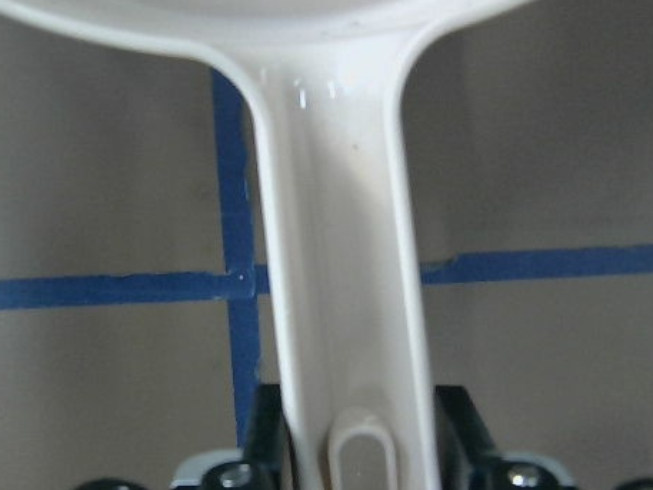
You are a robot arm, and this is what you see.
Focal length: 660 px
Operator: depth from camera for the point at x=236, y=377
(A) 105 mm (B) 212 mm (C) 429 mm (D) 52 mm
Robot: (B) 212 mm
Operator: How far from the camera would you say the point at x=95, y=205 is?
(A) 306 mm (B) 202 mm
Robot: (B) 202 mm
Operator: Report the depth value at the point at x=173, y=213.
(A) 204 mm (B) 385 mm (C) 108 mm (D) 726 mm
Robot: (A) 204 mm
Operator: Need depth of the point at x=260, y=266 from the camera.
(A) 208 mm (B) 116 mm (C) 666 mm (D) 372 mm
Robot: (A) 208 mm
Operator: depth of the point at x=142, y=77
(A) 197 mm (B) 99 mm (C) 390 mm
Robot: (A) 197 mm
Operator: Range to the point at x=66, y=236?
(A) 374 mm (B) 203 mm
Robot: (B) 203 mm
